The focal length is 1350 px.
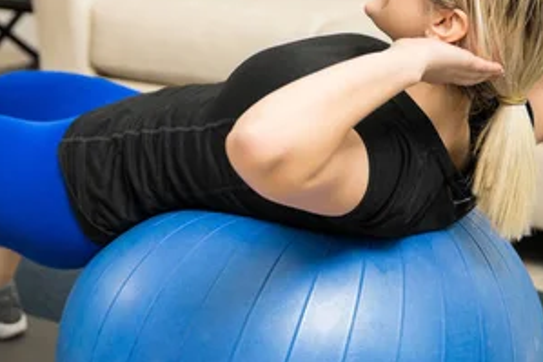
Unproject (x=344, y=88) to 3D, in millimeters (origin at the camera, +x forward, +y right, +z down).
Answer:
(1438, 77, -98)

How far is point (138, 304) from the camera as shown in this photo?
160 centimetres

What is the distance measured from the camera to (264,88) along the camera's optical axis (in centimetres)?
164

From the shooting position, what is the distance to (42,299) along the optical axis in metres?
2.70

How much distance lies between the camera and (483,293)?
1636mm

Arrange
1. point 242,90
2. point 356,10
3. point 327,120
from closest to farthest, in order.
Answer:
point 327,120, point 242,90, point 356,10

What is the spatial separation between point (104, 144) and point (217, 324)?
39 centimetres

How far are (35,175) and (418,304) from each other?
1.94 feet

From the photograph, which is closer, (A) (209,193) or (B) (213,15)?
(A) (209,193)

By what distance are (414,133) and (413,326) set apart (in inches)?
9.6

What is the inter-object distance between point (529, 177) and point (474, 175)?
0.07 meters

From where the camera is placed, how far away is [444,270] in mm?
1621

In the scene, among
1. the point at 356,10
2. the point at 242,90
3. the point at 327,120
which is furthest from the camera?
the point at 356,10

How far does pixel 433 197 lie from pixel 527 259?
143 cm

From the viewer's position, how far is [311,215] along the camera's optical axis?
1.61 m

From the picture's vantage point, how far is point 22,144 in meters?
1.87

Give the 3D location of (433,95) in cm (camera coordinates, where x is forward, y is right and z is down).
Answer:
(168, 20, -10)

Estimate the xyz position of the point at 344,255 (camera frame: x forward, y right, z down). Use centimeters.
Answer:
(160, 8, 9)

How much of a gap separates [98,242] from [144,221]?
105 millimetres

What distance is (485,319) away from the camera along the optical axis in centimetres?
162

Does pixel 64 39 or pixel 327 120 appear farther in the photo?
pixel 64 39

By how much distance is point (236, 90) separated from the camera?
5.55 feet
